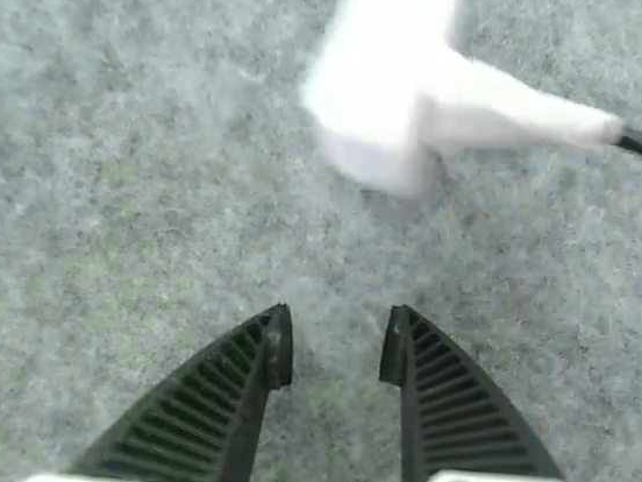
Q: Estimate how far from the lens pixel (212, 168) is. Answer in inches. Answer in a sentence.
A: Pixel (212, 168) appears at a camera distance of 4.9 inches.
Q: Pixel (118, 132) or pixel (551, 274), which one's closer? Answer in a sentence.
A: In this photo, of pixel (551, 274) and pixel (118, 132), the one closer to the camera is pixel (118, 132).
Q: Work out how far pixel (192, 44) is from the camera's viewpoint. Answer in inches. Answer in a sentence.
A: The camera is separated from pixel (192, 44) by 4.9 inches.
Q: From where this photo was taken, how far away is pixel (264, 439)? Answer in inches. Answer in a sentence.
A: Judging by eye, pixel (264, 439) is 5.0 inches from the camera.
Q: i need the depth for pixel (31, 94)
Answer in inches. Answer in a sentence.
A: Pixel (31, 94) appears at a camera distance of 4.5 inches.
Q: Can you tell how far pixel (282, 66) is from the camera? Answer in inches. Answer in a sentence.
A: The z-distance from the camera to pixel (282, 66) is 5.2 inches.
Q: Let me check the distance from pixel (264, 439) to pixel (282, 66). Answer in inches. Answer in a sentence.
A: Pixel (264, 439) and pixel (282, 66) sit about 3.6 inches from each other.
